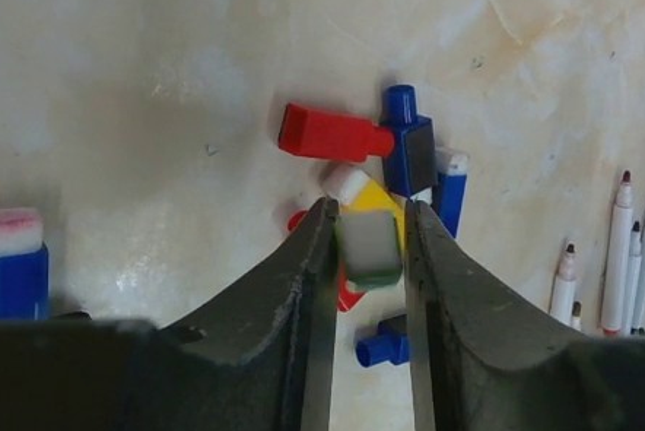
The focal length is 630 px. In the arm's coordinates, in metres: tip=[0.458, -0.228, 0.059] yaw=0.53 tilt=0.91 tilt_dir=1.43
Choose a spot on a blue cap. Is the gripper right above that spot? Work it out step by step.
Blue cap: pixel (400, 95)
Spot straight below the gripper: (283, 178)
Offset right in the picture: about 0.036 m
Offset up in the picture: about 0.022 m
Picture right, in the arm's axes = (cos(yaw), sin(yaw)) = (cos(0.53), sin(0.53)) = (0.863, 0.506)
Picture up, in the arm's axes = (-sin(yaw), cos(yaw)) = (-0.506, 0.863)
Move = offset right * picture right + offset up * picture up = 0.036 * (0.863, 0.506) + 0.022 * (-0.506, 0.863) = (0.020, 0.037) m
New position = tip + move = (0.458, -0.228) + (0.020, 0.037) = (0.478, -0.191) m
Length of the move = sqrt(0.020^2 + 0.037^2) = 0.042 m
Lined up (within 0.02 m)? 0.042 >= 0.02, so no
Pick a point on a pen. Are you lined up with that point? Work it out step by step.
Pen: pixel (620, 219)
Spot straight below the gripper: (283, 178)
Offset right in the picture: about 0.182 m
Offset up in the picture: about -0.051 m
Picture right, in the arm's axes = (cos(yaw), sin(yaw)) = (cos(0.53), sin(0.53)) = (0.863, 0.506)
Picture up, in the arm's axes = (-sin(yaw), cos(yaw)) = (-0.506, 0.863)
Move = offset right * picture right + offset up * picture up = 0.182 * (0.863, 0.506) + (-0.051) * (-0.506, 0.863) = (0.183, 0.048) m
New position = tip + move = (0.458, -0.228) + (0.183, 0.048) = (0.641, -0.180) m
Length of the move = sqrt(0.183^2 + 0.048^2) = 0.189 m
Lined up (within 0.02 m)? 0.189 >= 0.02, so no
